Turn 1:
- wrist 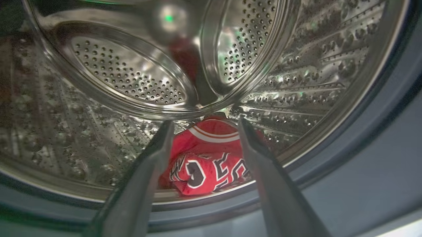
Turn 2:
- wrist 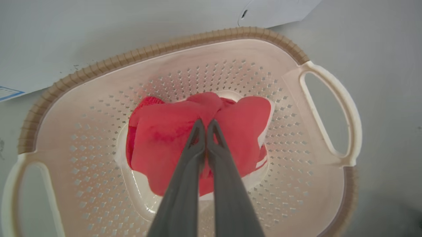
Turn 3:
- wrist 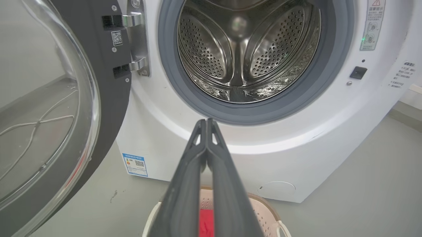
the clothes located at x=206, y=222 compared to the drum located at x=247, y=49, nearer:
The clothes.
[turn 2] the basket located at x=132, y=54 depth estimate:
16.3 cm.
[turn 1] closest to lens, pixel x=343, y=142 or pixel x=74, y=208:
Pixel x=74, y=208.
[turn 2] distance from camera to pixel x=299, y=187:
22.4 cm.
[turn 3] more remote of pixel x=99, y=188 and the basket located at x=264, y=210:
Pixel x=99, y=188.
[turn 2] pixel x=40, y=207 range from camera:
28.9 cm.
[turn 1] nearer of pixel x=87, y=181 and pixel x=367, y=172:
Pixel x=367, y=172.
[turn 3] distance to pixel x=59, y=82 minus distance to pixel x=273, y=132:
-21.0 cm.
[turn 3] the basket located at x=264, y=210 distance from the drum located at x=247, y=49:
56.9 cm.
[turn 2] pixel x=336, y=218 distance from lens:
16.1 cm.
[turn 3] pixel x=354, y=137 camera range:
36.0 cm.
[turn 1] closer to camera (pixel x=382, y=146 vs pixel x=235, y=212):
Pixel x=382, y=146.
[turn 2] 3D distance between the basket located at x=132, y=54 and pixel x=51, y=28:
10.1 cm.
